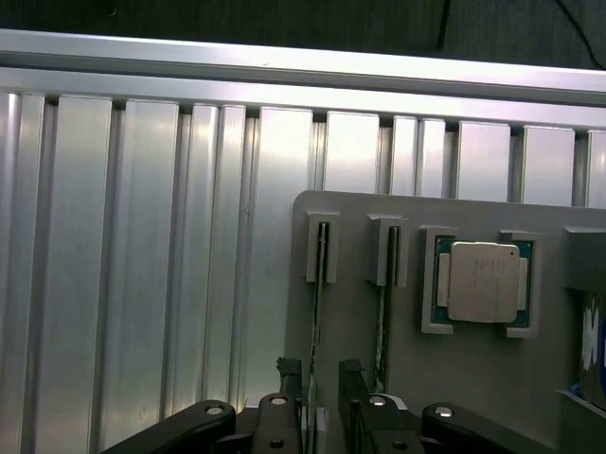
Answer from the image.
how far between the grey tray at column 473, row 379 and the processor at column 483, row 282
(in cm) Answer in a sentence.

It's about 5.9cm.

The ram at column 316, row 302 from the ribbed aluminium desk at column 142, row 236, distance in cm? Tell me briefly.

Best guess: 10.9cm.

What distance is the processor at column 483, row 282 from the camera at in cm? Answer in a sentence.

The depth is 20.0cm.

